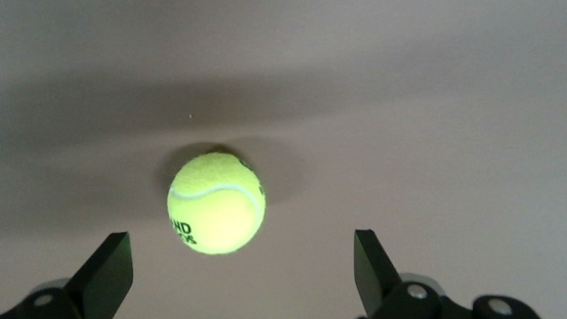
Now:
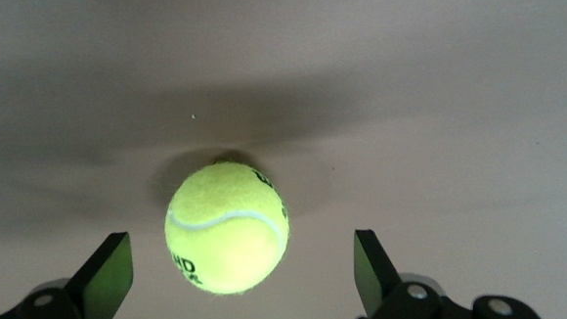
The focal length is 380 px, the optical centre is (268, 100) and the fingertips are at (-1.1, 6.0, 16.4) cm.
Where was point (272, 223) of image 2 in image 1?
[250, 195]
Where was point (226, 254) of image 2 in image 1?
[215, 217]
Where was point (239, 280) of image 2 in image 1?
[226, 240]
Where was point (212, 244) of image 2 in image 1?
[204, 208]
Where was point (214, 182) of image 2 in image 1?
[206, 164]
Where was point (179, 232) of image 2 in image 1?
[178, 202]
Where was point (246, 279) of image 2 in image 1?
[232, 240]
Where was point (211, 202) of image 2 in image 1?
[203, 177]
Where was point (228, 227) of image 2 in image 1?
[216, 196]
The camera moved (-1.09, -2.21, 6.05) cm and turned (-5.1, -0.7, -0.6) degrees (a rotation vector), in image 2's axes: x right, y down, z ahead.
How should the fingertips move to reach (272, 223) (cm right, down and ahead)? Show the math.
In image 1: (250, 195)
Lens distortion: small
Corrected for the turn = (250, 195) rotated by (5.1, 0.7, 0.6) degrees = (254, 160)
Parallax in y = 160 − 223 = -63 px
Pixels from centre = 160 − 100 = 60 px
Depth = (focal length × move down − pixels from centre × move ahead) / parallax = (380 × (-2.21) − 60 × 6.05) / (-63) = (-839.8 − 363) / (-63) = -1202.8 / (-63) = 19.1 cm
Right of the camera = (x − centre x) × depth / focal length = (272 − 268) × 19.1 / 380 = 0.2 cm
Down from the camera = (y − centre y) × depth / focal length = (223 − 100) × 19.1 / 380 = 6.2 cm
Offset = (right, down, depth) − fingertips = (0.2, 6.2, 19.1) − (-1.1, 6.0, 16.4) = (1.3, 0.2, 2.7) cm
Would closing now pinch that exact spot? no
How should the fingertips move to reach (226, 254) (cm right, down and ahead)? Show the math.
In image 1: (215, 217)
Lens distortion: small
Corrected for the turn = (215, 217) rotated by (5.1, 0.7, 0.6) degrees = (220, 180)
Parallax in y = 180 − 254 = -74 px
Pixels from centre = 180 − 100 = 80 px
Depth = (focal length × move down − pixels from centre × move ahead) / parallax = (380 × (-2.21) − 80 × 6.05) / (-74) = (-839.8 − 484) / (-74) = -1323.8 / (-74) = 17.9 cm
Right of the camera = (x − centre x) × depth / focal length = (226 − 268) × 17.9 / 380 = -2.0 cm
Down from the camera = (y − centre y) × depth / focal length = (254 − 100) × 17.9 / 380 = 7.3 cm
Offset = (right, down, depth) − fingertips = (-2.0, 7.3, 17.9) − (-1.1, 6.0, 16.4) = (-0.9, 1.3, 1.5) cm
Would closing now pinch that exact spot? maybe
